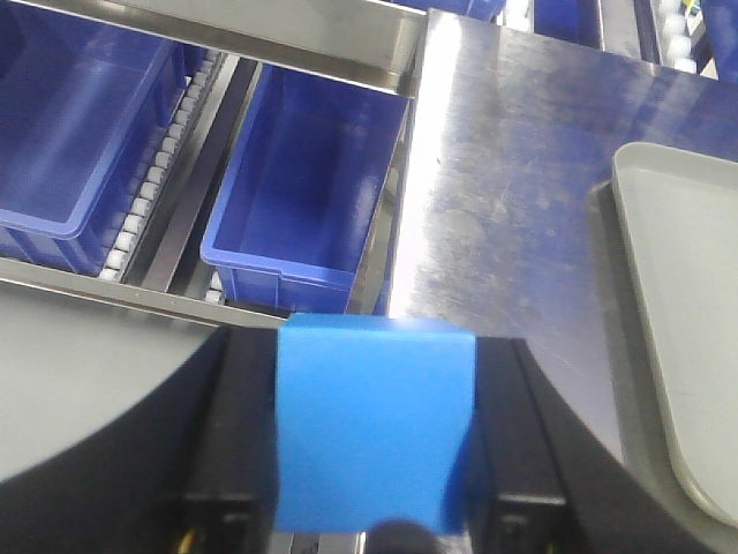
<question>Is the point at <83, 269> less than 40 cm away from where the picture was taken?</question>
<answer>no</answer>
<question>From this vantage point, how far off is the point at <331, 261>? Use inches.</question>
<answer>Measured from the camera, the point at <331, 261> is 37.2 in away.</answer>
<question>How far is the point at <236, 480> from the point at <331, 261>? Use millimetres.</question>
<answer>The Euclidean distance from the point at <236, 480> to the point at <331, 261> measures 871 mm.</answer>
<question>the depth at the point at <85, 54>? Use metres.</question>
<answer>The depth of the point at <85, 54> is 1.104 m.</answer>
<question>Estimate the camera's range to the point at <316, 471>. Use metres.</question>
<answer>Seen from the camera, the point at <316, 471> lies at a depth of 0.097 m.</answer>
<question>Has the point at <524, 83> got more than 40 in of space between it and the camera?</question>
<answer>no</answer>
